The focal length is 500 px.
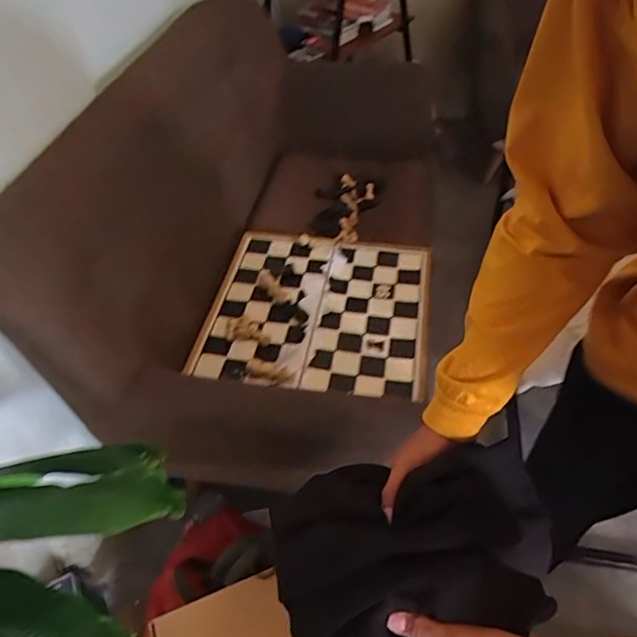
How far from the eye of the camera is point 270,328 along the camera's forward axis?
3.631ft

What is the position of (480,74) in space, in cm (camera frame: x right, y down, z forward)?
(66.0, -99.5, 204.4)

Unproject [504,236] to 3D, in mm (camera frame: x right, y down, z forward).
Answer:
(173, -76, 466)

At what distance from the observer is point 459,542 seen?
45.0cm

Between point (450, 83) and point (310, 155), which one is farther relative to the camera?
point (450, 83)

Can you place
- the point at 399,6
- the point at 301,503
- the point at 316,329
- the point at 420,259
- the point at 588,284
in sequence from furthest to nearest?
the point at 399,6
the point at 420,259
the point at 316,329
the point at 301,503
the point at 588,284

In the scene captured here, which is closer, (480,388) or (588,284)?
(588,284)

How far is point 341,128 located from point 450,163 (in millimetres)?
576

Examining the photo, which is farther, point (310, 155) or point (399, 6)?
point (399, 6)

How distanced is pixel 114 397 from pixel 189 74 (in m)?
0.879

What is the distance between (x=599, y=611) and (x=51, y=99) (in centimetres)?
157.0

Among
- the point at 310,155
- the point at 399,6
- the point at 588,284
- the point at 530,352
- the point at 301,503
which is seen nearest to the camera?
the point at 588,284

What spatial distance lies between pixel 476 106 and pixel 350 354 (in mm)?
1527

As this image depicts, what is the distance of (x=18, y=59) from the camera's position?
0.790 m

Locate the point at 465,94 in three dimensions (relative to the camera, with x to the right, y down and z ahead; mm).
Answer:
(602, -918, 2056)

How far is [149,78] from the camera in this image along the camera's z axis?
110.7cm

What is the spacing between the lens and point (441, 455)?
0.518 metres

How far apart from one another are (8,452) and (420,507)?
783 mm

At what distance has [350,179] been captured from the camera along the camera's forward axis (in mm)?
1542

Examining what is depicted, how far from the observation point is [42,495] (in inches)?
21.47

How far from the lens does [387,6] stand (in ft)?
6.000

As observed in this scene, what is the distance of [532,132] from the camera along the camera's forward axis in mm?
400

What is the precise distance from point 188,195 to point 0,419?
2.525 ft
